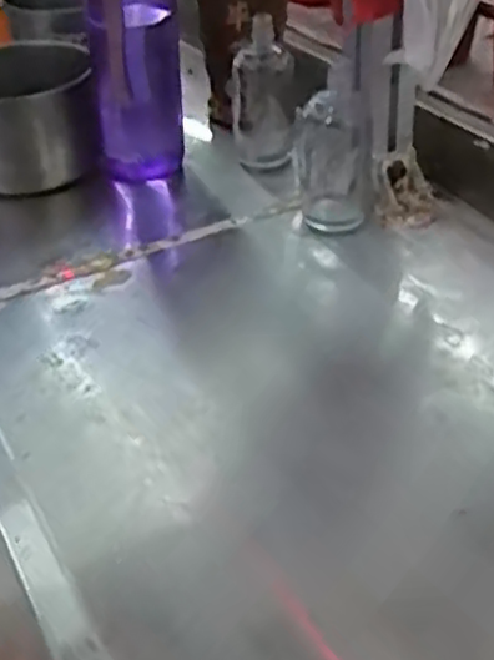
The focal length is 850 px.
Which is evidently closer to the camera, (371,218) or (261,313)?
(371,218)

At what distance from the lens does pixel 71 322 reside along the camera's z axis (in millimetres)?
571

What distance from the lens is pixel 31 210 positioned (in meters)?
0.731

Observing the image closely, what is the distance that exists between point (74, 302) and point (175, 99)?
0.222m

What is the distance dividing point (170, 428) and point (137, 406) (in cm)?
3.2

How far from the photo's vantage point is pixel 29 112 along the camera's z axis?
2.192ft

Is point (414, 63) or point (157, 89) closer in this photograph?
point (414, 63)

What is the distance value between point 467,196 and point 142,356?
0.334 meters

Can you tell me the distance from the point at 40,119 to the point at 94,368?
0.253m

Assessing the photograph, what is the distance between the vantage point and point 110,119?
2.296 feet

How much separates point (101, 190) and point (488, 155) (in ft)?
1.056

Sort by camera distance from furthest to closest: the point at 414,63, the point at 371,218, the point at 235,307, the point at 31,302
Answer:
the point at 235,307
the point at 371,218
the point at 31,302
the point at 414,63

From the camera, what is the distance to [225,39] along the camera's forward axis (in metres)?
0.739

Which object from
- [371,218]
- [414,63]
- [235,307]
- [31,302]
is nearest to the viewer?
[414,63]

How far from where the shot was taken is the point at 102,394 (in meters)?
0.511

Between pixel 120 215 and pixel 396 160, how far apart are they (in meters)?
0.239

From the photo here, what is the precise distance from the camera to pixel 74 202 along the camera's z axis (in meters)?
0.733

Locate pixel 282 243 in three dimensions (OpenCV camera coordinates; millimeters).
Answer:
(29, -70, 695)

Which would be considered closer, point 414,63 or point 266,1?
point 414,63

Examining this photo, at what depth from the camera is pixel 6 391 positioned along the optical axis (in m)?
0.516

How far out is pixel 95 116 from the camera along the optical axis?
69.6 centimetres

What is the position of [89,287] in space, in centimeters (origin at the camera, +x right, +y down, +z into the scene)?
(-11.2, -3.0, 60.2)

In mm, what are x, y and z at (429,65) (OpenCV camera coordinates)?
(108, -156, 502)
